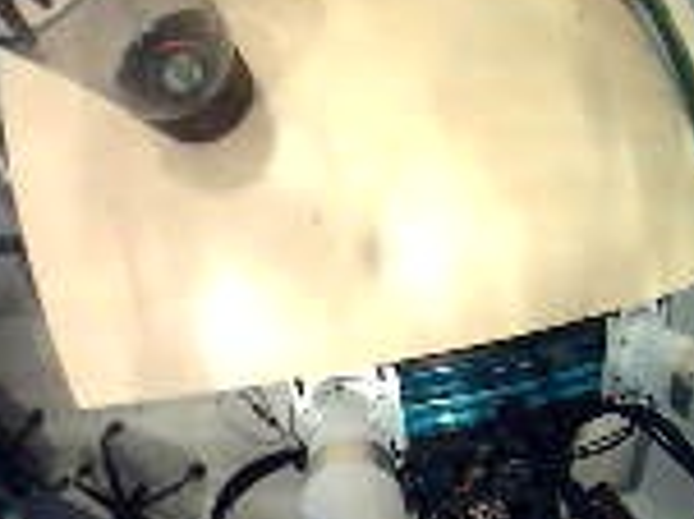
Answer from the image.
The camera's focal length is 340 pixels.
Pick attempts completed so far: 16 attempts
Prompt: How much further from the lens than the spot at pixel (369, 470) is the spot at pixel (2, 355), in cm? Digits only.
Response: 74.0

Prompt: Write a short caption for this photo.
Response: A dark cylindrical object sits on a pale, brightly lit tabletop, seen from above.

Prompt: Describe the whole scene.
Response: A pale tabletop with bright glare fills most of the view, with a dark cylindrical object near its upper left corner. Along the bottom are white and dark mechanical parts with black cables and a blue-lit section. The legs of what looks like a wheeled chair base show at the lower left.

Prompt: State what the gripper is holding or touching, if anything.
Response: The gripper doesn't appear to be holding anything.

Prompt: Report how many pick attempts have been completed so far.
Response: 16 attempts have been completed so far.

